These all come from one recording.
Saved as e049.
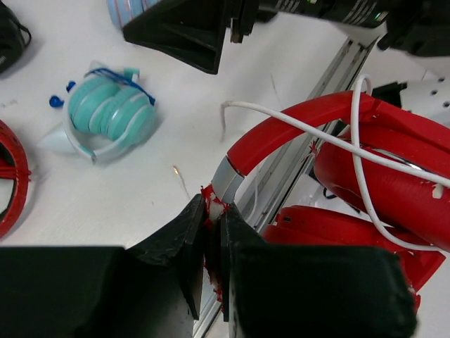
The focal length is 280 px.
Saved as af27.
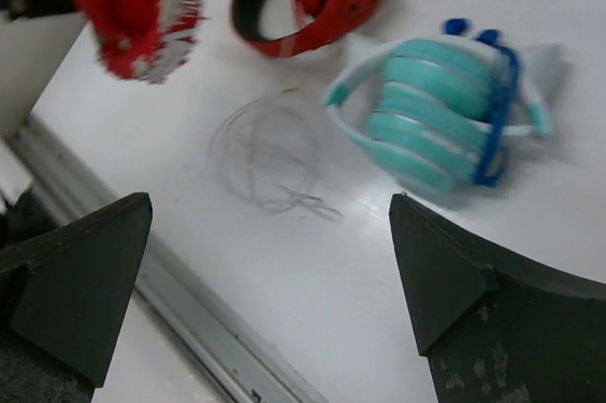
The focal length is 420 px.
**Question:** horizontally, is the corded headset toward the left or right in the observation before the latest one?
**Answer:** left

